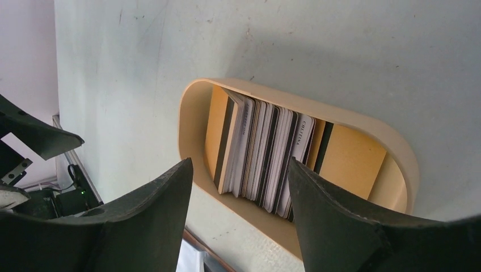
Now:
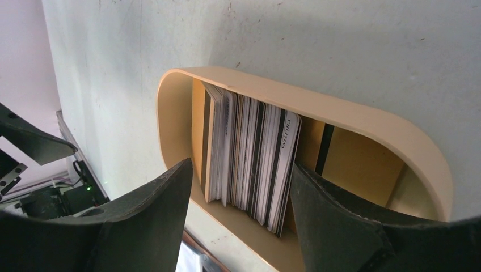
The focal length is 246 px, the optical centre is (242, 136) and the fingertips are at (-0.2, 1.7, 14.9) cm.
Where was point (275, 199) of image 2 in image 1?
[287, 188]
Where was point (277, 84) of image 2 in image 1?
[287, 95]
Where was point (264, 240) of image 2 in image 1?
[274, 225]
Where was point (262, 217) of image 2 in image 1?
[270, 206]
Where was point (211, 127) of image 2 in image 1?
[232, 127]
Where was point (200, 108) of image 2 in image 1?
[220, 112]
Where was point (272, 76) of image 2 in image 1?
[282, 89]
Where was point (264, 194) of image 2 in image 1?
[273, 186]
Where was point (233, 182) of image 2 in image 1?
[245, 175]
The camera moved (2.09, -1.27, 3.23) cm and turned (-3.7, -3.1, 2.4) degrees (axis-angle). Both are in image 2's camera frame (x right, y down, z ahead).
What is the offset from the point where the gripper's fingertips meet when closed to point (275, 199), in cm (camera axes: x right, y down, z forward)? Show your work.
In image 1: (287, 188)
Lens distortion: small
Corrected for the turn = (287, 188) rotated by (3.7, 3.1, -2.4) degrees = (302, 170)
Disparity in y = 170 − 199 = -29 px
Pixels from centre = 170 − 136 = 34 px
Depth = (focal length × move down − pixels from centre × move ahead) / disparity = (246 × (-1.27) − 34 × 3.23) / (-29) = (-312.42 − 109.82) / (-29) = -422.24 / (-29) = 14.6 cm
Right of the camera = (x − centre x) × depth / focal length = (275 − 242) × 14.6 / 246 = 2.0 cm
Down from the camera = (y − centre y) × depth / focal length = (199 − 136) × 14.6 / 246 = 3.7 cm
From the fingertips = (right, down, depth) − fingertips = (2.0, 3.7, 14.6) − (-0.2, 1.7, 14.9) = (2.2, 2.0, -0.3) cm
Between the fingers? maybe
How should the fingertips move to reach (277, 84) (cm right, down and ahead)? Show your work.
In image 1: (287, 95)
Lens distortion: small
Corrected for the turn = (287, 95) rotated by (3.7, 3.1, -2.4) degrees = (299, 76)
Disparity in x = 299 − 277 = 22 px
Pixels from centre = 299 − 242 = 57 px
Depth = (focal length × move right − pixels from centre × move ahead) / disparity = (246 × 2.09 − 57 × 3.23) / 22 = (514.14 − 184.11) / 22 = 330.03 / 22 = 15.0 cm
Right of the camera = (x − centre x) × depth / focal length = (277 − 242) × 15.0 / 246 = 2.1 cm
Down from the camera = (y − centre y) × depth / focal length = (84 − 136) × 15.0 / 246 = -3.2 cm
From the fingertips = (right, down, depth) − fingertips = (2.1, -3.2, 15.0) − (-0.2, 1.7, 14.9) = (2.3, -4.9, 0.1) cm
Between the fingers? no
